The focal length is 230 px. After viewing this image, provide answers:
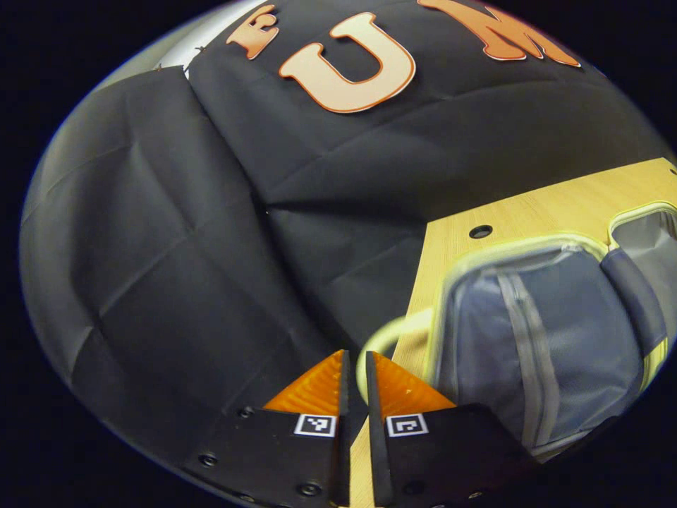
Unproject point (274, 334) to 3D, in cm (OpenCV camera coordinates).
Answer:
(-18.8, 26.1, 59.8)

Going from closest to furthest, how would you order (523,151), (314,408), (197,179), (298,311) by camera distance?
(314,408) < (523,151) < (197,179) < (298,311)

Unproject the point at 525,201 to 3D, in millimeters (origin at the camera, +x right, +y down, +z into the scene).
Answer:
(460, -154, 403)

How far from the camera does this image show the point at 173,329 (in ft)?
1.308

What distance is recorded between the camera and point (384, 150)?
48.6 cm

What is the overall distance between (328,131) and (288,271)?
1.582ft

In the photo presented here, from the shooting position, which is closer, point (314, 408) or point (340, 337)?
point (314, 408)

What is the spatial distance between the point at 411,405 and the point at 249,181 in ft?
2.359

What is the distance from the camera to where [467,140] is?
0.393m

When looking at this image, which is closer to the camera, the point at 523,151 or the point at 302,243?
the point at 523,151

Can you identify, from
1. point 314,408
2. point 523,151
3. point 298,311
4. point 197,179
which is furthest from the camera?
point 298,311

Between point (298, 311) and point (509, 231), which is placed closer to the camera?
point (509, 231)

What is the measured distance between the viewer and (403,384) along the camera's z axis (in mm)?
92

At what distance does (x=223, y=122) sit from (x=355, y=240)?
0.626 metres

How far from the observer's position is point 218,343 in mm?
472

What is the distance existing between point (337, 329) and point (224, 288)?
0.444 metres

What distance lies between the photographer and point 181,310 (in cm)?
43.0

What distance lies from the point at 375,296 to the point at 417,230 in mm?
296

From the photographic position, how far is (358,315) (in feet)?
2.612

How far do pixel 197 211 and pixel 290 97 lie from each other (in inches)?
16.46

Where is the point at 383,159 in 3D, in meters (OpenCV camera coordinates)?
(0.108, -0.264, 0.504)

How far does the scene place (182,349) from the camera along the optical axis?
39.7 cm

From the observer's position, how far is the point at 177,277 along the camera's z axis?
44.3 centimetres
